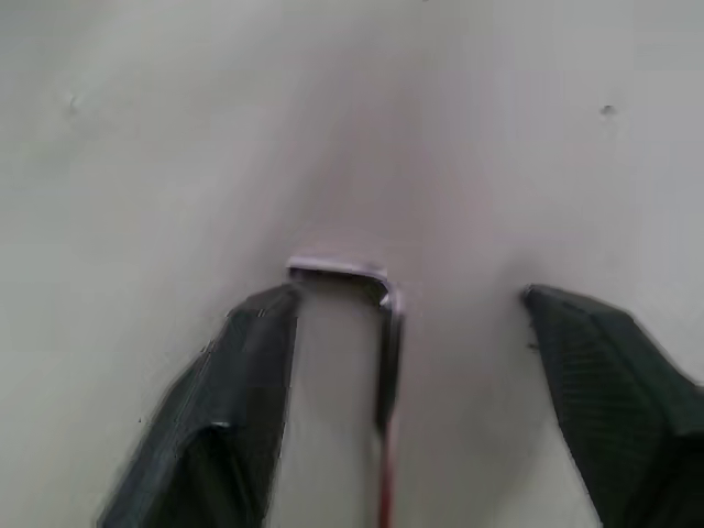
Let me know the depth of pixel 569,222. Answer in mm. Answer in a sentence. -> In camera coordinates, pixel 569,222 has a depth of 105 millimetres.
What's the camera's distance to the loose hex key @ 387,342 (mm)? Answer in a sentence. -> The loose hex key @ 387,342 has a depth from the camera of 97 millimetres.
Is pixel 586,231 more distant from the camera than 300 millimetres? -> no
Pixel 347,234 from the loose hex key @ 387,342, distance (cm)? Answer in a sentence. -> The segment joining pixel 347,234 and the loose hex key @ 387,342 has a length of 2.8 centimetres.
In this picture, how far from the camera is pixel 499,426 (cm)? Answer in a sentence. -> Pixel 499,426 lies at roughly 9.2 centimetres from the camera.
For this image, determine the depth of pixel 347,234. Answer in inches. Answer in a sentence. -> Measured from the camera, pixel 347,234 is 4.2 inches away.
